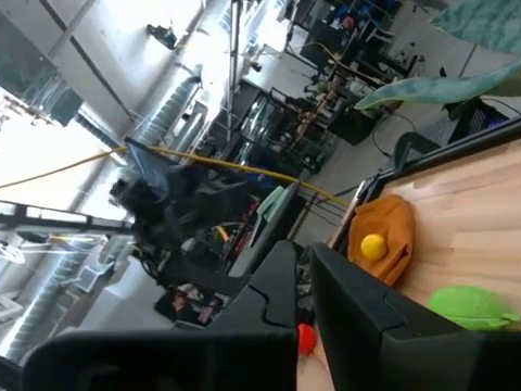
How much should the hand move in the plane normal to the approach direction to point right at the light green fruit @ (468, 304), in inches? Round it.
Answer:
right 7 inches, then down 6 inches
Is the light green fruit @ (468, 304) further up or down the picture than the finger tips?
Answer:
down
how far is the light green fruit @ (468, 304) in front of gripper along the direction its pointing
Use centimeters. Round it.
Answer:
17 centimeters
